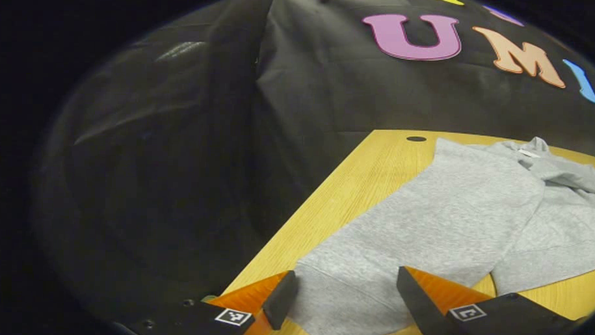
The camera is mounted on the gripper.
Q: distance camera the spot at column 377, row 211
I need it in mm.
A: about 205 millimetres
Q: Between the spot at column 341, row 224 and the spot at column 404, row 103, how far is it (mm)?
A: about 538 millimetres
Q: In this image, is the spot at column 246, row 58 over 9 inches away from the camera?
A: yes
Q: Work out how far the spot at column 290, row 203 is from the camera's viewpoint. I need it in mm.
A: about 808 millimetres
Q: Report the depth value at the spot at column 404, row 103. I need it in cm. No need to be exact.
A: about 56 centimetres
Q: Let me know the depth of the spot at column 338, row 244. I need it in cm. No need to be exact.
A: about 17 centimetres
